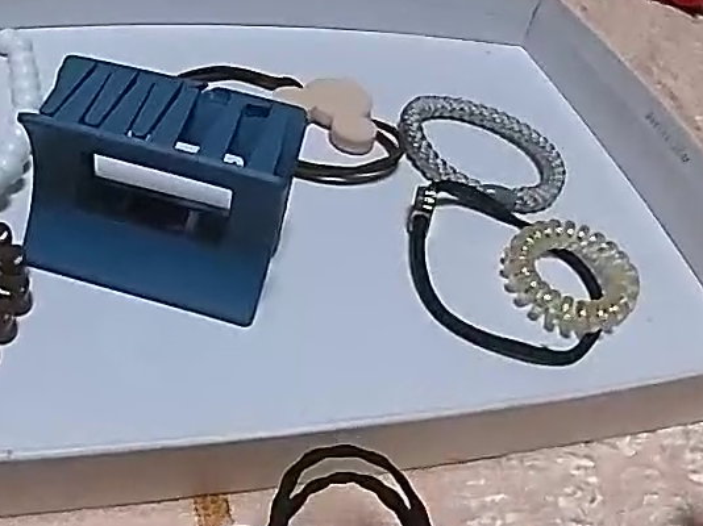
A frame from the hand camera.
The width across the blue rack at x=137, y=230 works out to 6.1 centimeters.
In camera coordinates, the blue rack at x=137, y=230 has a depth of 19.6 centimeters.
